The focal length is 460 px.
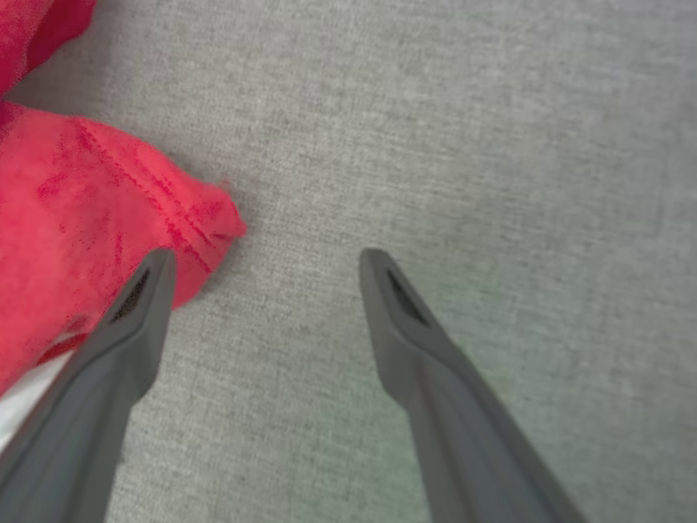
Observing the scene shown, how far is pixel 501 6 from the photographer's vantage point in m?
0.136

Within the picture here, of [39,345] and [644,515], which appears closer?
[39,345]

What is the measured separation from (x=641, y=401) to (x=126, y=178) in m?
0.139

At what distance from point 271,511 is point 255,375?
0.122 ft

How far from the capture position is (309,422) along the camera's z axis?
12.7 centimetres

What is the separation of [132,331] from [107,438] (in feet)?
0.057

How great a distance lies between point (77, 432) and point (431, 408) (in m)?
0.054

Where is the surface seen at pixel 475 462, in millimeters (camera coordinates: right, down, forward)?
(17, 28, 69)

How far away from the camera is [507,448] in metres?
0.069

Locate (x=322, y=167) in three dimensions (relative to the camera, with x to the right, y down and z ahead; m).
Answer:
(-0.008, -0.027, 0.131)

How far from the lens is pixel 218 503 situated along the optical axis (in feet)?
0.417

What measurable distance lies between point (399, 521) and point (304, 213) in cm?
8.6

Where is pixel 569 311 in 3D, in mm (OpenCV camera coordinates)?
(55, 12, 129)

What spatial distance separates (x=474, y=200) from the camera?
0.428 feet

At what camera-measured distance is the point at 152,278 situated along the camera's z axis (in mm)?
83

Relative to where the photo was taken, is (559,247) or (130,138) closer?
(130,138)

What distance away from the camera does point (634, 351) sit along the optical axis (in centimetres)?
12.9

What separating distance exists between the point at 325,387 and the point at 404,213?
0.171 ft

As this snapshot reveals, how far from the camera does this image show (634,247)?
131 millimetres

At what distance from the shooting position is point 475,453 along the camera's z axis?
0.070 m
